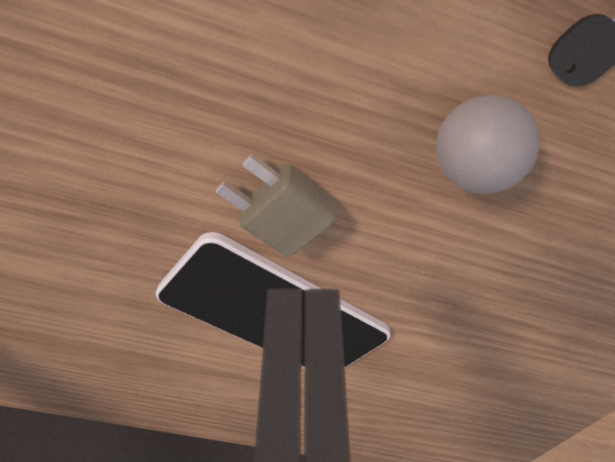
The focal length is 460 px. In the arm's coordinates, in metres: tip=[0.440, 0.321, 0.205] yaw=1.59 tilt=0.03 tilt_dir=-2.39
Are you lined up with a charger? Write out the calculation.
Charger: pixel (282, 207)
Spot straight below the gripper: (309, 124)
Error right in the image: about -0.013 m
Error up in the image: about -0.033 m
Image right, in the arm's axes = (cos(yaw), sin(yaw)) = (cos(1.59), sin(1.59)) = (-0.019, 1.000)
Image up, in the arm's axes = (-sin(yaw), cos(yaw)) = (-1.000, -0.019)
Move = error right * image right + error up * image up = -0.013 * (-0.019, 1.000) + (-0.033) * (-1.000, -0.019) = (0.033, -0.012) m
New position = tip + move = (0.440, 0.321) + (0.033, -0.012) = (0.473, 0.309) m
Length of the move = sqrt(0.033^2 + (-0.012)^2) = 0.035 m
Lined up (within 0.02 m)? 0.035 >= 0.02, so no
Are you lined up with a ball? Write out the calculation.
Ball: pixel (488, 144)
Spot straight below the gripper: (309, 124)
Error right in the image: about 0.070 m
Error up in the image: about 0.014 m, after correcting for the viewing angle (in raw pixels, the point is below the landing spot)
Image right, in the arm's axes = (cos(yaw), sin(yaw)) = (cos(1.59), sin(1.59)) = (-0.019, 1.000)
Image up, in the arm's axes = (-sin(yaw), cos(yaw)) = (-1.000, -0.019)
Move = error right * image right + error up * image up = 0.070 * (-0.019, 1.000) + 0.014 * (-1.000, -0.019) = (-0.015, 0.070) m
New position = tip + move = (0.440, 0.321) + (-0.015, 0.070) = (0.425, 0.391) m
Length of the move = sqrt((-0.015)^2 + 0.070^2) = 0.072 m
Lined up (within 0.02 m)? 0.072 >= 0.02, so no
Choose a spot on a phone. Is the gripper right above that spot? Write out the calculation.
Phone: pixel (238, 295)
Spot straight below the gripper: (309, 124)
Error right in the image: about -0.043 m
Error up in the image: about -0.116 m
Image right, in the arm's axes = (cos(yaw), sin(yaw)) = (cos(1.59), sin(1.59)) = (-0.019, 1.000)
Image up, in the arm's axes = (-sin(yaw), cos(yaw)) = (-1.000, -0.019)
Move = error right * image right + error up * image up = -0.043 * (-0.019, 1.000) + (-0.116) * (-1.000, -0.019) = (0.117, -0.041) m
New position = tip + move = (0.440, 0.321) + (0.117, -0.041) = (0.557, 0.280) m
Length of the move = sqrt(0.117^2 + (-0.041)^2) = 0.124 m
Lined up (within 0.02 m)? 0.124 >= 0.02, so no
